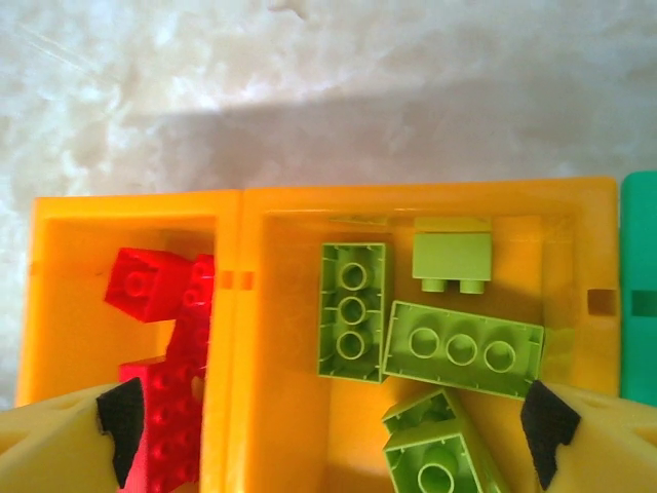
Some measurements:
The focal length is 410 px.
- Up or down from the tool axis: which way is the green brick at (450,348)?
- Shift down.
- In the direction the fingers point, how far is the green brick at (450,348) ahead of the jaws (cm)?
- The green brick at (450,348): 6.9 cm.
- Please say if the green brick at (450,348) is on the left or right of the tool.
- I'm going with right.
